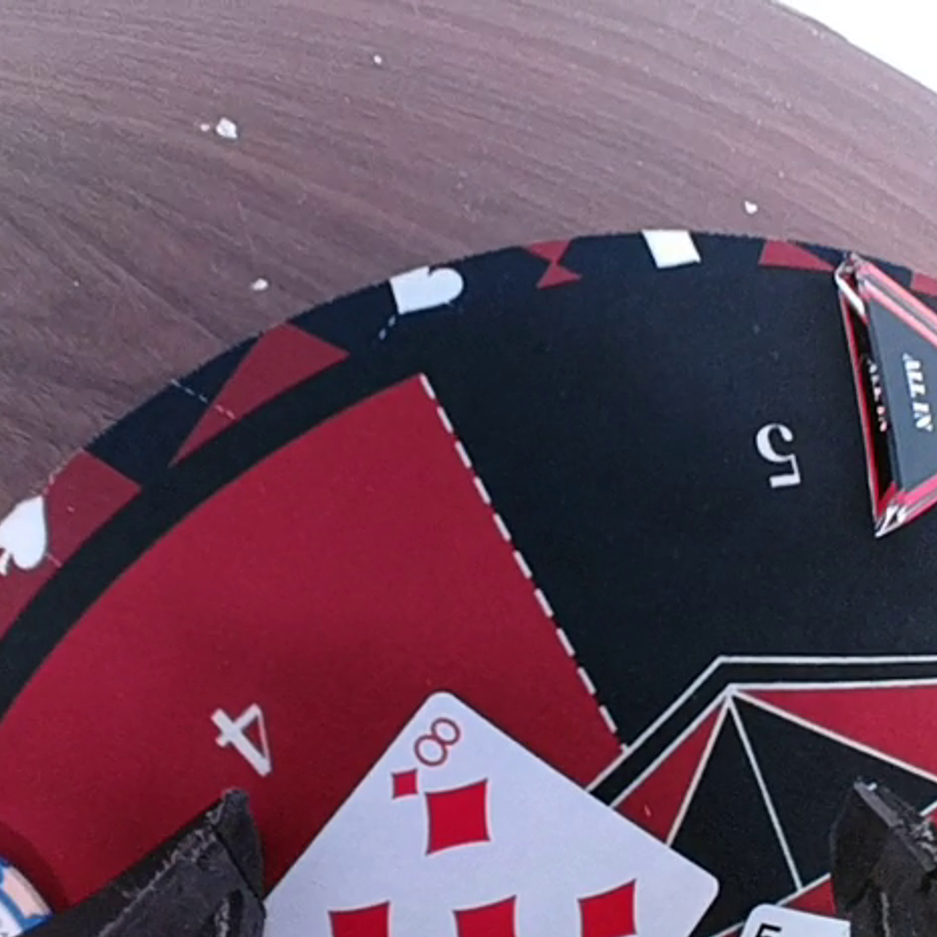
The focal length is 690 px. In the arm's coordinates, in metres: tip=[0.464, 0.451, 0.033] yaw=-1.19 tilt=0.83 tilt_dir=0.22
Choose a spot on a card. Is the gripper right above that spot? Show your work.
Card: pixel (466, 855)
Spot straight below the gripper: (542, 836)
Offset right in the image ≈ -0.013 m
Offset up in the image ≈ -0.003 m
Image right, in the arm's axes = (cos(yaw), sin(yaw)) = (cos(-1.19), sin(-1.19)) = (0.372, -0.928)
Image up, in the arm's axes = (-sin(yaw), cos(yaw)) = (0.928, 0.372)
Move = offset right · image right + offset up · image up = -0.013 · (0.372, -0.928) + (-0.003) · (0.928, 0.372) = (-0.008, 0.011) m
New position = tip + move = (0.464, 0.451) + (-0.008, 0.011) = (0.456, 0.462) m
Distance to move = √((-0.008)² + 0.011²) = 0.014 m
Lined up (within 0.02 m)? 0.014 < 0.02, so yes
